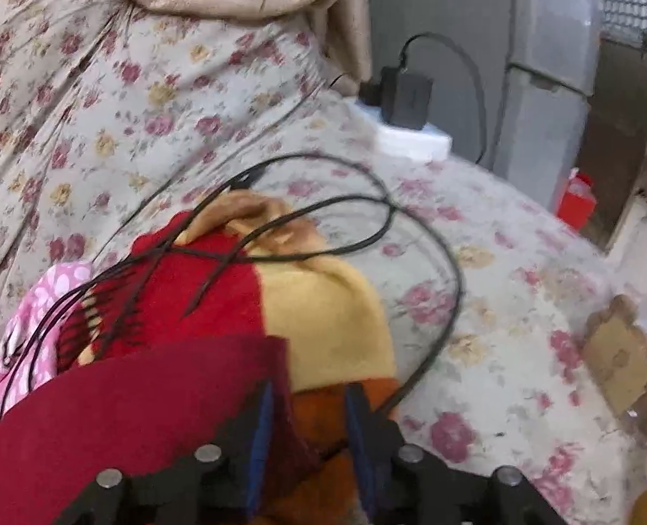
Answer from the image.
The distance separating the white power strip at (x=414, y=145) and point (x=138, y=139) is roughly 10.9 in.
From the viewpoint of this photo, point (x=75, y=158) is 9.8 in away.
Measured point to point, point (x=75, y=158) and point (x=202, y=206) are 6.7 in apart.
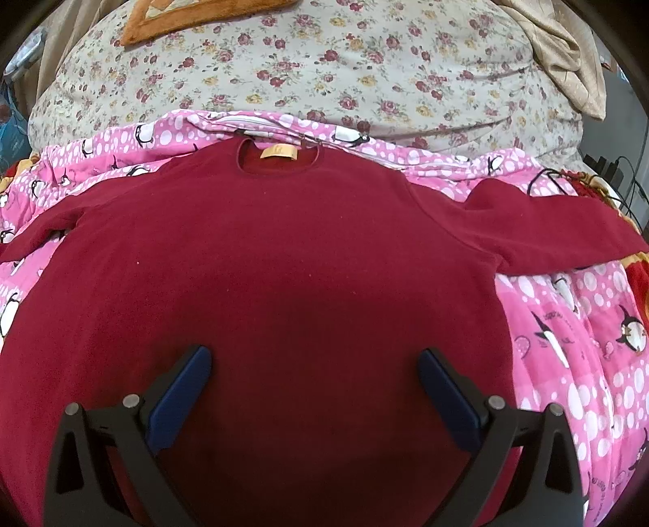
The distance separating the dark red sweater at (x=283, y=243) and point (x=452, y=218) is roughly 5.8 in.
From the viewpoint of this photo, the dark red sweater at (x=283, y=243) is 6.1 in away.
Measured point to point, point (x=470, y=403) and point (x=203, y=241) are 6.6 in apart.
